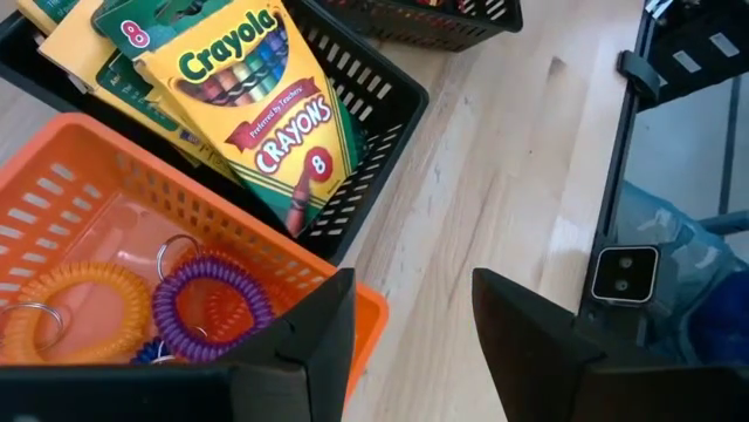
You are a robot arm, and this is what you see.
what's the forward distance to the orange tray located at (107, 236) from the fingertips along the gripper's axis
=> Estimated 7.2 centimetres.
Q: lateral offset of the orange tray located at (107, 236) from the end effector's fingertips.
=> 14.3 centimetres left, more or less.
